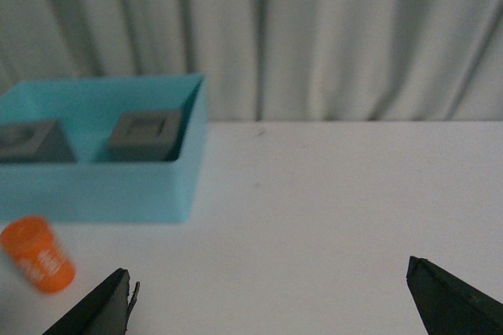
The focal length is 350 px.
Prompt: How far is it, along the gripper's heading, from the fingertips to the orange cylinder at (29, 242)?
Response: Around 7.4 in.

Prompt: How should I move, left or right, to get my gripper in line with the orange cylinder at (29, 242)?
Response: Left.

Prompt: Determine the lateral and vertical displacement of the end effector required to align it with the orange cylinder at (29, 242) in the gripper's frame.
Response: 7.9 in to the left, 5.4 in down.

